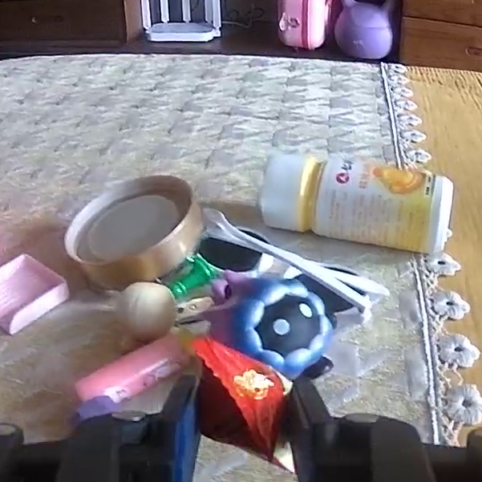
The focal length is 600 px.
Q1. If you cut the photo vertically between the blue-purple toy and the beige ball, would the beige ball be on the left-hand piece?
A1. Yes

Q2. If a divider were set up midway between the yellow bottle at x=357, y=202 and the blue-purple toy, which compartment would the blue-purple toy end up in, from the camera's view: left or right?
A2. Left

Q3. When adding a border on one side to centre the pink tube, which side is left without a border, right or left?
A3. Right

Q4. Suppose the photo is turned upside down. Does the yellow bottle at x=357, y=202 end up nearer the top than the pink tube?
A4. No

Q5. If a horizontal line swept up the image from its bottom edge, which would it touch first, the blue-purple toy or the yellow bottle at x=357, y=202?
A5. The blue-purple toy

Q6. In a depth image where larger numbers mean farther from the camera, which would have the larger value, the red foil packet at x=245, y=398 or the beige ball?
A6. The beige ball

